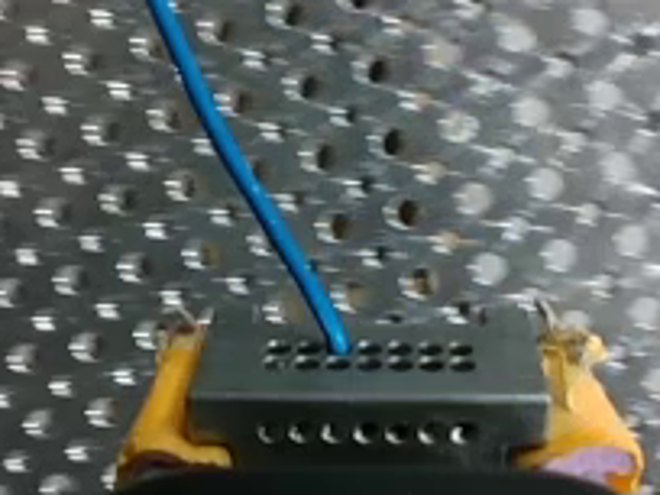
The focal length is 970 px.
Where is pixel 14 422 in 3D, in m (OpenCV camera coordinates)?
(-0.096, 0.053, 0.299)

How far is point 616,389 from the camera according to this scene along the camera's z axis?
0.279m

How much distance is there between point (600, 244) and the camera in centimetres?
27.8

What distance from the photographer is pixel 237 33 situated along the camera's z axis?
0.285 metres

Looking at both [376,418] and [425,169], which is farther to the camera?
[425,169]

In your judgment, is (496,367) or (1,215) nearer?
(496,367)

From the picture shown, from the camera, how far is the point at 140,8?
0.289m

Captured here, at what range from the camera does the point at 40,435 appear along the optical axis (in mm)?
299

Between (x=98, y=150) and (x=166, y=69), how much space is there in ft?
0.102

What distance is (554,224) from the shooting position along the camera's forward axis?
279 mm

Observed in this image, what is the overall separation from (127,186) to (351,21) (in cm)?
8.0

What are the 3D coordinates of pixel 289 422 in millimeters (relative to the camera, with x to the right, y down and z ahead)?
(-5, 20, 110)

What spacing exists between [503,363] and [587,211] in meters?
0.175

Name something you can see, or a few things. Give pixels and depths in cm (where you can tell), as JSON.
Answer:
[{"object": "blue cable", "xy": [221, 153]}, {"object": "connector", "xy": [363, 386], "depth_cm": 11.0}]

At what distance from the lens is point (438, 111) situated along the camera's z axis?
281 mm

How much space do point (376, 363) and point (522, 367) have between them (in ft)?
0.056

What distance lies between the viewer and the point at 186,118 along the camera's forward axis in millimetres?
288
